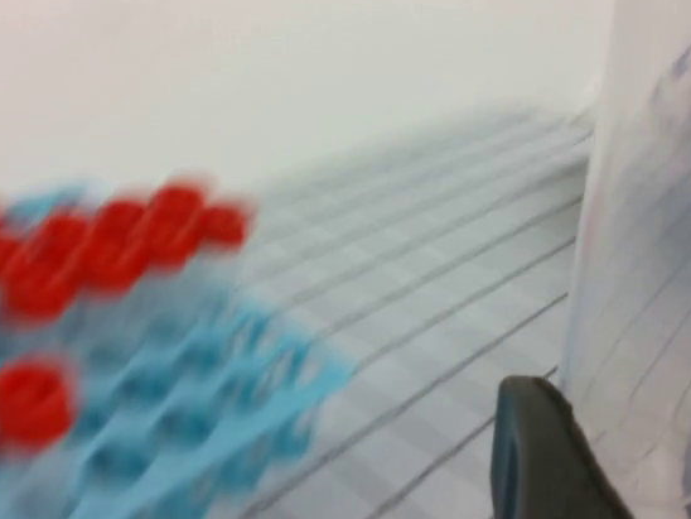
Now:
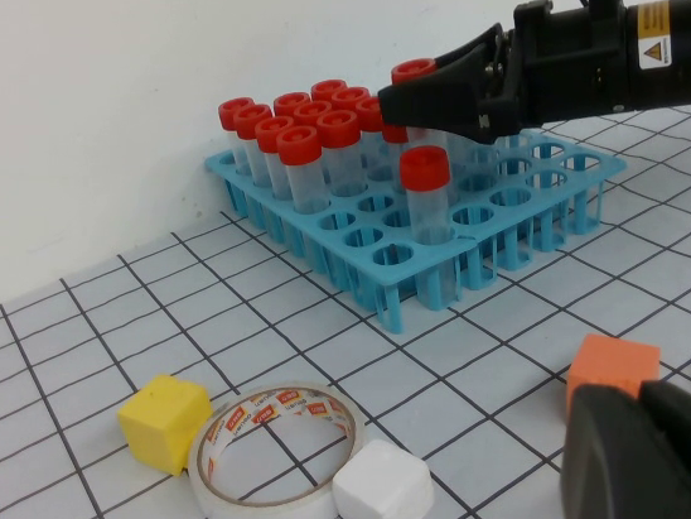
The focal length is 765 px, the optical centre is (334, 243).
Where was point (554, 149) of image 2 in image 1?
[266, 332]
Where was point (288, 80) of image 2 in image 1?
out of view
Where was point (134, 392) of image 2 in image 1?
out of view
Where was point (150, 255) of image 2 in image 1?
out of view
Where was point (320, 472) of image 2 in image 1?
out of view
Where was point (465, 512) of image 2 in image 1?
out of view
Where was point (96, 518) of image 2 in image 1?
out of view
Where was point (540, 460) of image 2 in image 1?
out of view
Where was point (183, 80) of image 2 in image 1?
out of view
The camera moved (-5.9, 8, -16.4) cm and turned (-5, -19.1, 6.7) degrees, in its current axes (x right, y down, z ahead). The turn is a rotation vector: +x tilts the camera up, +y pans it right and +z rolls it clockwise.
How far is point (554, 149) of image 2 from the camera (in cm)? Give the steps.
Same point in image 1: (266, 332)
Lens distortion: small
With the camera's turn undone = (266, 332) rotated by (5, 19.1, -6.7) degrees = (531, 258)
Shift in y = 258 - 149 = 109 px
Pixels from centre = 258 - 243 = 15 px
Depth = (focal length × move down - pixels from centre × move ahead) / shift = (765 × 8 - 15 × (-16.4)) / 109 = (6120 - (-246)) / 109 = 6366 / 109 = 58.4 cm
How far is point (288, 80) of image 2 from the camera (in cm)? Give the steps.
Same point in image 1: out of view, so can't triangulate
Depth by eye ≈ 68.1 cm
